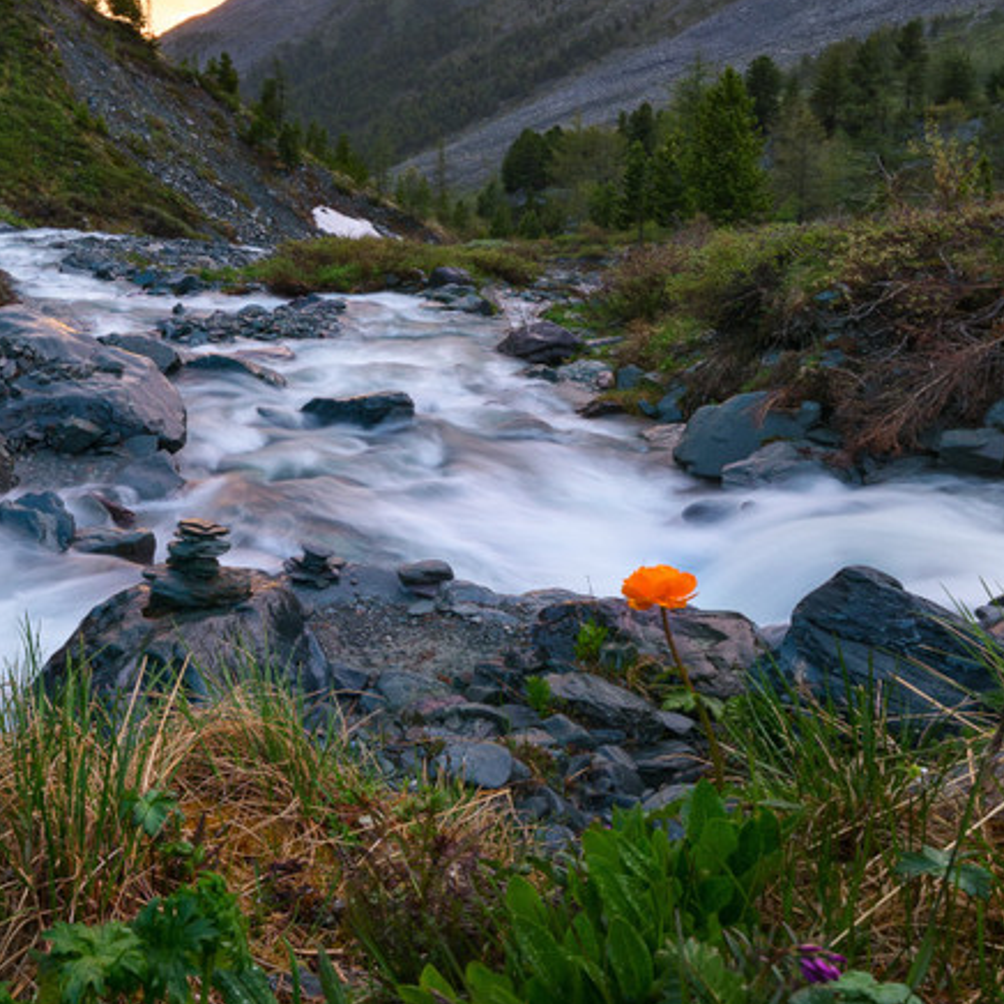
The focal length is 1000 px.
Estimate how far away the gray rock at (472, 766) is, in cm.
350.0
